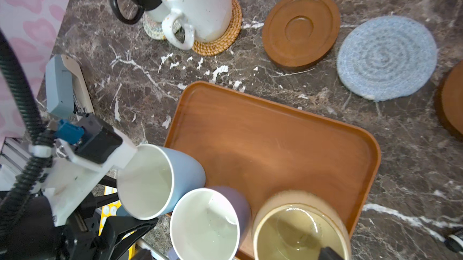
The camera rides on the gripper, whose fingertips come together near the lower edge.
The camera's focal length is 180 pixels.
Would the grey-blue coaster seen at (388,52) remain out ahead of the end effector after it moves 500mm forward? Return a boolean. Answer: false
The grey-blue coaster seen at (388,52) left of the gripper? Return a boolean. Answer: false
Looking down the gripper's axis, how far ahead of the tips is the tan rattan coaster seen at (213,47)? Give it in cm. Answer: 29.6cm from the fingertips.
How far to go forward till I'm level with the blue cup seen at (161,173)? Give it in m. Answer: Approx. 0.154m.
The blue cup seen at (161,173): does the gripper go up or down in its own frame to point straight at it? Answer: For pointing at the blue cup seen at (161,173), the required vertical shift in the end effector's frame is down.
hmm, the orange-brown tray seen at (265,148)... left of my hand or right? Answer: Right, that's it.
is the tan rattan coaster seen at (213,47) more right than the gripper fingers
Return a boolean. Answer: false
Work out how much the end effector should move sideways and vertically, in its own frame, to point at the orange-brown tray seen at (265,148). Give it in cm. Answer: To center the orange-brown tray seen at (265,148) on the tool axis, the gripper moves 4.7cm right and 2.5cm down.
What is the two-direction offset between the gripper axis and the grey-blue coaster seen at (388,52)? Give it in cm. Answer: It's 19.8cm right and 9.6cm up in the gripper's frame.
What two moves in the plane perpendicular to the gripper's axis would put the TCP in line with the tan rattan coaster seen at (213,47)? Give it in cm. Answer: Move the gripper 3.8cm left and 10.5cm up.
